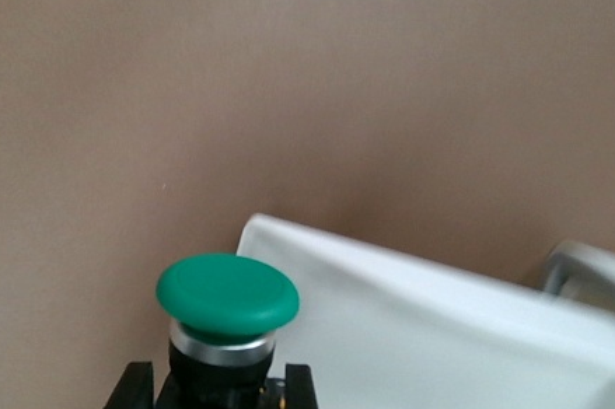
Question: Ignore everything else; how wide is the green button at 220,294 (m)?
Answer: Probably around 0.037 m.

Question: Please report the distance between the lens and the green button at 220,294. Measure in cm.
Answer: Estimated at 14.3 cm.

